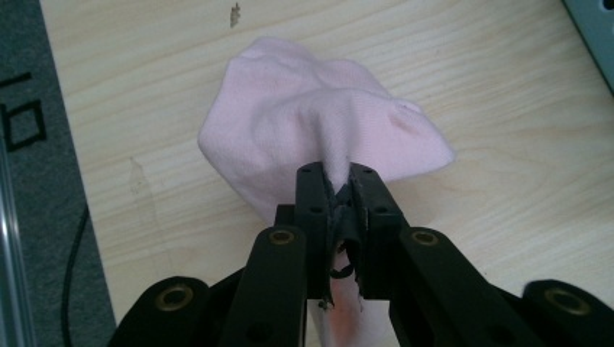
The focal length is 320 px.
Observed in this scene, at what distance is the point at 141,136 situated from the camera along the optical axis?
17.8 centimetres

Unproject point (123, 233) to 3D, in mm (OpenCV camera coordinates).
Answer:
(-100, 33, 170)

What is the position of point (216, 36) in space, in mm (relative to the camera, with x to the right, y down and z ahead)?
(-54, -81, 186)

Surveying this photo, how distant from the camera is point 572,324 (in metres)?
0.050

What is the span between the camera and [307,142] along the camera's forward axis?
113 millimetres

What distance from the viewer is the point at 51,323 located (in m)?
0.788

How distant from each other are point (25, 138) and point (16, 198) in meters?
0.166

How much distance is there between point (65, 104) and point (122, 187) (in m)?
0.062

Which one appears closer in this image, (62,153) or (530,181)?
(530,181)

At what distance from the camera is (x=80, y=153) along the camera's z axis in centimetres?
17.8

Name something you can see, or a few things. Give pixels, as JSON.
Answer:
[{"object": "pink sock", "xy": [319, 136]}]

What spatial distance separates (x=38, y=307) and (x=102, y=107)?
0.915m

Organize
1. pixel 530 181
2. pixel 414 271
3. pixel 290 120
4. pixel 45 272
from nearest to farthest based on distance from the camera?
pixel 414 271, pixel 290 120, pixel 530 181, pixel 45 272

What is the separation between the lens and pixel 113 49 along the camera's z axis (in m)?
0.187

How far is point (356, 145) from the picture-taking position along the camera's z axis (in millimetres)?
114

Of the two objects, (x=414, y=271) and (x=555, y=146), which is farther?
(x=555, y=146)

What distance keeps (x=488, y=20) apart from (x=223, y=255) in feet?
0.657

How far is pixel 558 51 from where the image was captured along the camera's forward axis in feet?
0.580
